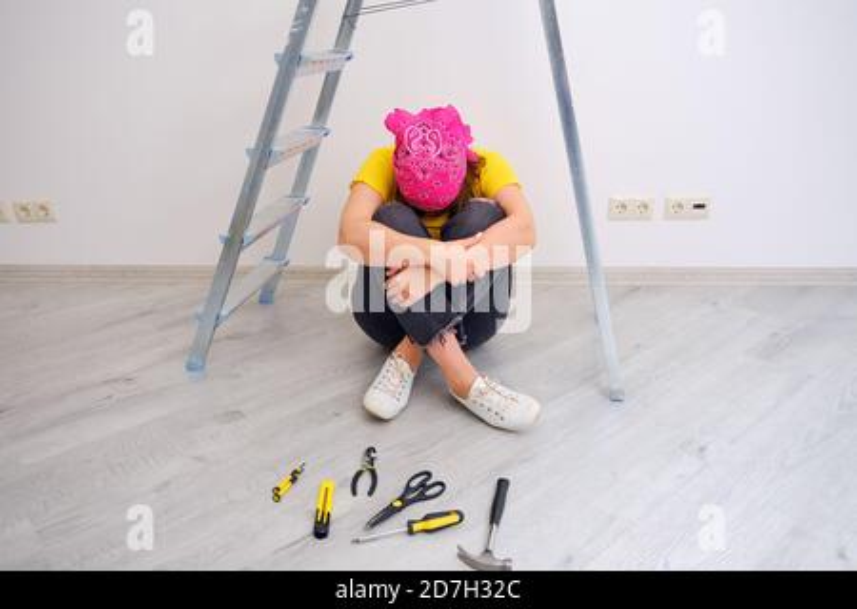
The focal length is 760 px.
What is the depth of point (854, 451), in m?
1.745
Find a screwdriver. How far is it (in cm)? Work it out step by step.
Location: (421, 526)
Edges: (351, 541), (463, 516)
Size in the image = sqrt((463 - 351)^2 + (541 - 516)^2) = 115 px
Real size ≈ 24.0 cm
Distance from the camera = focal length * real size / size in the image = 760 * 24.0 / 115 = 158.6 cm
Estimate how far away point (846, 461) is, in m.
1.717
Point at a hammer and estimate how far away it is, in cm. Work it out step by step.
Location: (492, 535)
Edges: (482, 569), (505, 478)
Size in the image = sqrt((505 - 482)^2 + (569 - 478)^2) = 94 px
Real size ≈ 18.8 cm
Distance from the camera = focal length * real size / size in the image = 760 * 18.8 / 94 = 152.0 cm
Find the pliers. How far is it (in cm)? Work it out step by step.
Location: (366, 469)
Edges: (357, 495), (374, 448)
Size in the image = sqrt((374 - 357)^2 + (495 - 448)^2) = 50 px
Real size ≈ 11.8 cm
Distance from the camera = focal length * real size / size in the image = 760 * 11.8 / 50 = 179.4 cm
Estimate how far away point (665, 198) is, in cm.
247.3
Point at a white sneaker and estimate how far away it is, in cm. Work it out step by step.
Location: (501, 406)
Edges: (452, 394), (538, 419)
Size in the image = sqrt((538 - 452)^2 + (419 - 394)^2) = 90 px
Real size ≈ 21.8 cm
Distance from the camera = focal length * real size / size in the image = 760 * 21.8 / 90 = 184.1 cm
